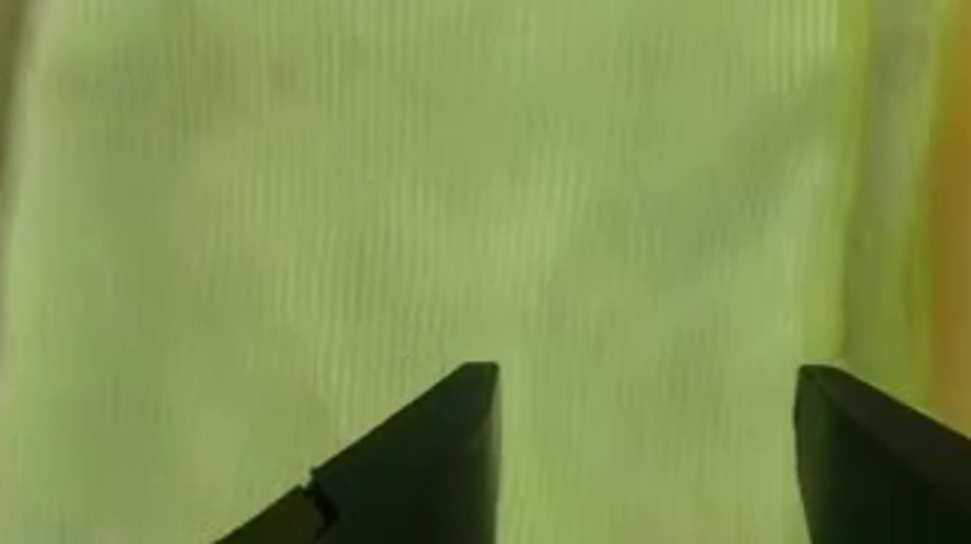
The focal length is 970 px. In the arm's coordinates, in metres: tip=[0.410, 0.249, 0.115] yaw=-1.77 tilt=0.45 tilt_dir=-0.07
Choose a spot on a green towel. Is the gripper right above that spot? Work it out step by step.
Green towel: at (443, 94)
Going straight down, the gripper lands at: (644, 385)
Offset right in the image ≈ -0.030 m
Offset up in the image ≈ 0.045 m
Image right, in the arm's axes = (cos(yaw), sin(yaw)) = (cos(-1.77), sin(-1.77)) = (-0.198, -0.980)
Image up, in the arm's axes = (-sin(yaw), cos(yaw)) = (0.980, -0.198)
Move = offset right · image right + offset up · image up = -0.030 · (-0.198, -0.980) + 0.045 · (0.980, -0.198) = (0.050, 0.020) m
Target = tip + move = (0.410, 0.249) + (0.050, 0.020) = (0.460, 0.269) m
Length of the move = √(0.050² + 0.020²) = 0.054 m
Lined up (within 0.02 m)? 0.054 ≥ 0.02, so no
